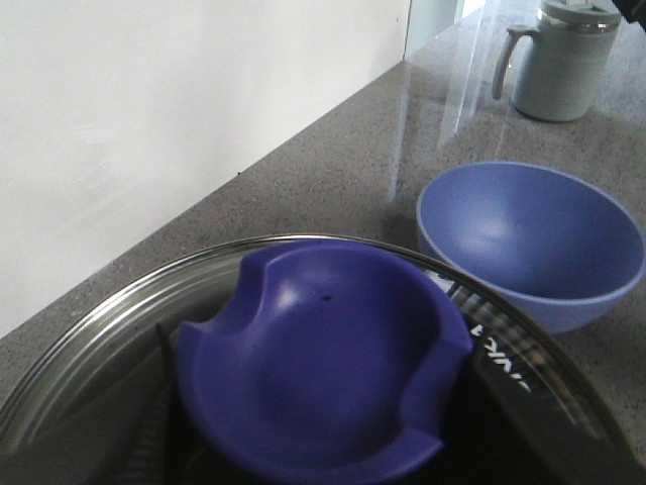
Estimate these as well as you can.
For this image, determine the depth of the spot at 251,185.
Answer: Maybe 47.5 cm.
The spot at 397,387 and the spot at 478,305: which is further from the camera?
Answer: The spot at 478,305 lies farther out.
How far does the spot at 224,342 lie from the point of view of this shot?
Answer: Approximately 10.2 cm.
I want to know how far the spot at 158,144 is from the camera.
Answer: 38.9 cm, roughly.
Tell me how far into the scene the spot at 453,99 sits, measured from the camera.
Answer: About 63.0 cm.
